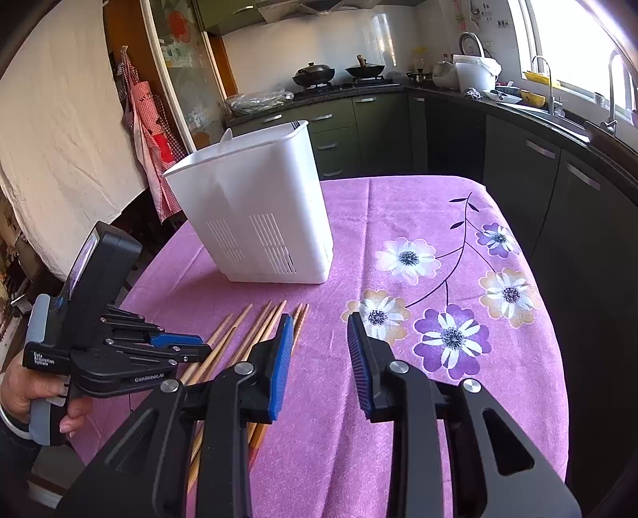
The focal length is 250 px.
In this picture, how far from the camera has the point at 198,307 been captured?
11.02 inches

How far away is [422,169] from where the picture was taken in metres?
1.560

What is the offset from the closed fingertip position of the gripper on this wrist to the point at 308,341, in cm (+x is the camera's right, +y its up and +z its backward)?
(-0.8, -3.5, -8.7)

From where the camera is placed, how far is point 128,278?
1757 mm

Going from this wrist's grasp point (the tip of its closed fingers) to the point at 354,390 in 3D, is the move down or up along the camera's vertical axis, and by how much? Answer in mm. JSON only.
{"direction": "down", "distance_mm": 63}

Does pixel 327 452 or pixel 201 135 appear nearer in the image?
pixel 327 452

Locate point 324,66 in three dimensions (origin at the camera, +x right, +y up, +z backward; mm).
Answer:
(55, 1438, -1371)

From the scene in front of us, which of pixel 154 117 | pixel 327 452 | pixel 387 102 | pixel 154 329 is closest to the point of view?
pixel 327 452

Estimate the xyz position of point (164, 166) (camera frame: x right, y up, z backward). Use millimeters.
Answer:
(-767, 486, -991)

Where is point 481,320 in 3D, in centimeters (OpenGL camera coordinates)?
(15.0, -5.3, -18.4)

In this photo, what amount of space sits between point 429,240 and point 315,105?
1529mm

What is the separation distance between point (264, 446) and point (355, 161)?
1825 mm

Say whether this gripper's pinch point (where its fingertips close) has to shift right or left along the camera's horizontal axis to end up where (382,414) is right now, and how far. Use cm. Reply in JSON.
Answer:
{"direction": "right", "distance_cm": 2.0}

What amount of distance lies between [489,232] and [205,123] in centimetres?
152.1

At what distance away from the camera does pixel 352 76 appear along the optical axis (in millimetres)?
1626

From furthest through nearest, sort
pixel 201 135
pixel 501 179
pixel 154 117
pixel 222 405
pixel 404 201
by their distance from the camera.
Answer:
pixel 201 135 > pixel 154 117 > pixel 501 179 > pixel 404 201 > pixel 222 405

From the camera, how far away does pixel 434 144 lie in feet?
4.034

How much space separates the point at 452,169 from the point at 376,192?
1042mm

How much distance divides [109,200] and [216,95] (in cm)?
112.2

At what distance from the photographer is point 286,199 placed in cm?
19.0

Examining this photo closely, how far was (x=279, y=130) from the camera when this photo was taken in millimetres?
202

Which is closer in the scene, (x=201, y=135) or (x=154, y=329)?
(x=154, y=329)

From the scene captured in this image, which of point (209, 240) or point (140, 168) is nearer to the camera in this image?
point (209, 240)

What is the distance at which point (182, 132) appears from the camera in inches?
37.45

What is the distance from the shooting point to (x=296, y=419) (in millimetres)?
163

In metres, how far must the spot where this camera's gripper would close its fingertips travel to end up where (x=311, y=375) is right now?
0.084

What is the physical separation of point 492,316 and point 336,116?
164.8 cm
